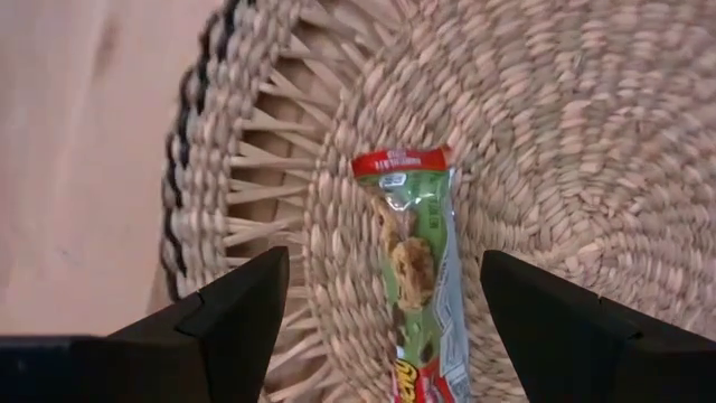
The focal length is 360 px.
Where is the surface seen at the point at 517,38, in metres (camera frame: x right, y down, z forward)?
(0.073, -0.077, 0.166)

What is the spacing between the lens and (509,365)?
0.591 ft

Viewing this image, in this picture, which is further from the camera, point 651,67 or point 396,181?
point 651,67

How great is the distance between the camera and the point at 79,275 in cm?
16.1

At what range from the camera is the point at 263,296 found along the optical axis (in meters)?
0.084

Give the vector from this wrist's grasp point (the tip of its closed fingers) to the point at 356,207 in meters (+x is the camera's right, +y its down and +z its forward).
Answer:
(-0.012, -0.018, 0.056)

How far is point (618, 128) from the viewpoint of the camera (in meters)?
0.176

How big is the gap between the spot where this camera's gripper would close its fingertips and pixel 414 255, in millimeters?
31

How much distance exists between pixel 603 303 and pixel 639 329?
0.010 metres

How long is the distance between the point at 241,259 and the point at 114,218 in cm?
5.9

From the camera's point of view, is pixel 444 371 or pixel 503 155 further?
pixel 503 155

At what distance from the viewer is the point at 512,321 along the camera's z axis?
0.090 metres

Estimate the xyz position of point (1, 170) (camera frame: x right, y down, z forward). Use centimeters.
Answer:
(-15.3, -1.5, 15.3)

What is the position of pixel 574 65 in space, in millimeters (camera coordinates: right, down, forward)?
(101, -66, 170)

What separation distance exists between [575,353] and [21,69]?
0.714ft

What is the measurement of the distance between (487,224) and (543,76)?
7.4cm

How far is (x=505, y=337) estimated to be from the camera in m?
0.093

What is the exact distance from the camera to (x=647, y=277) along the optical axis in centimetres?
18.5

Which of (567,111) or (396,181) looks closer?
(396,181)

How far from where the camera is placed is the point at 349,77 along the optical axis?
0.525 ft

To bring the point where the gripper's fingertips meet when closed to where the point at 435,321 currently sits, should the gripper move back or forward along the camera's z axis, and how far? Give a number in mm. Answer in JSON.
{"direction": "forward", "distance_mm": 31}

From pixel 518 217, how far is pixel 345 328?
0.098 metres

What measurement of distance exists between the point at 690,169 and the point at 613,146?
45 mm

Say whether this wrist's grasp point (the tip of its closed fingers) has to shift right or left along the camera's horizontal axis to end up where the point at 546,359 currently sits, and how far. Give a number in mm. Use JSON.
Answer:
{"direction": "right", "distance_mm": 30}

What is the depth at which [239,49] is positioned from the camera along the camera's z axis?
0.153 m
